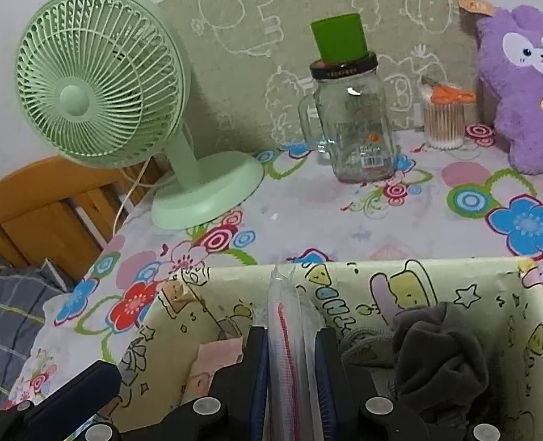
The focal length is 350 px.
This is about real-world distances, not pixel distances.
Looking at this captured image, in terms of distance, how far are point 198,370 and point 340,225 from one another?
212 mm

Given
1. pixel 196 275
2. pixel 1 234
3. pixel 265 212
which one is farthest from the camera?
pixel 1 234

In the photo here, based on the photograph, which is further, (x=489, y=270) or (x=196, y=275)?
(x=196, y=275)

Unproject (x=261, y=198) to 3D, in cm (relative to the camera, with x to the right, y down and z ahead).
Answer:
(-1.2, -2.8, 43.8)

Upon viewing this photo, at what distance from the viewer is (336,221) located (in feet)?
1.155

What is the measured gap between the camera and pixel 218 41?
1.523ft

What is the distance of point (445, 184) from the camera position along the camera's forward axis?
1.125 feet

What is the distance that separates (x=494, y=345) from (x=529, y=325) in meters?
0.045

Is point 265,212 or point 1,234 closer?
point 265,212

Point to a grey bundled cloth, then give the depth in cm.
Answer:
(441, 365), 10.6 cm

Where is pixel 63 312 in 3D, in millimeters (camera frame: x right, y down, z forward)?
(-273, 113, 385)

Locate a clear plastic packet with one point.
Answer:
(294,407)

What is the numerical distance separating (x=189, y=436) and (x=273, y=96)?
496 millimetres

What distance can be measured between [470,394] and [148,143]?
364mm

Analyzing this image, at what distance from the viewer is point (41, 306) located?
0.747m

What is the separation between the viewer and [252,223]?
400 mm

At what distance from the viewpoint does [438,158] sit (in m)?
0.387

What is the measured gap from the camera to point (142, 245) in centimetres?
44.4

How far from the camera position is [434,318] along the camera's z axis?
0.133m
